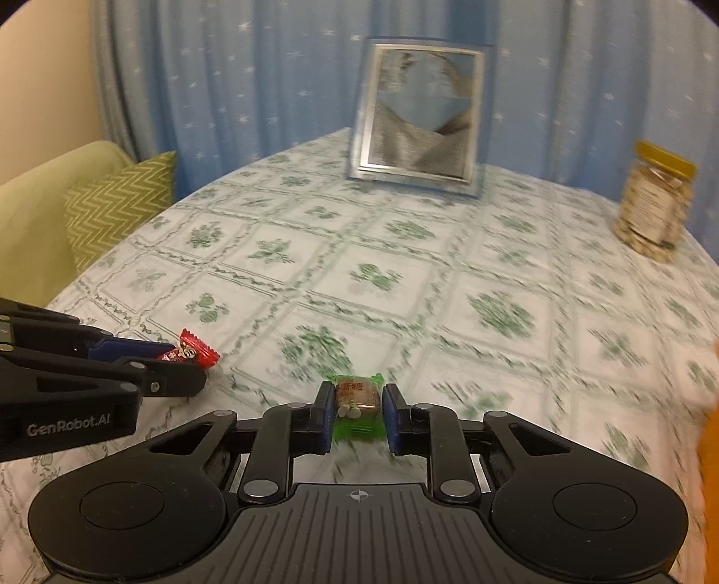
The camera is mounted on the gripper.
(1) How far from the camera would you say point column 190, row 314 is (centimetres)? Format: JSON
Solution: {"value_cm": 23.7}
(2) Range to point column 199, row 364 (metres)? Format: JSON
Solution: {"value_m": 0.168}
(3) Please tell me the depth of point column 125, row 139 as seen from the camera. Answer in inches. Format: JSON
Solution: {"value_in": 36.3}
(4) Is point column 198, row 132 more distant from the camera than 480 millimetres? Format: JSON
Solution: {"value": true}
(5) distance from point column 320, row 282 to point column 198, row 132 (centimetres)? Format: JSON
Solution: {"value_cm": 94.1}
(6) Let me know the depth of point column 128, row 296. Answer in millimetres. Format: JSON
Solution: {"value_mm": 258}
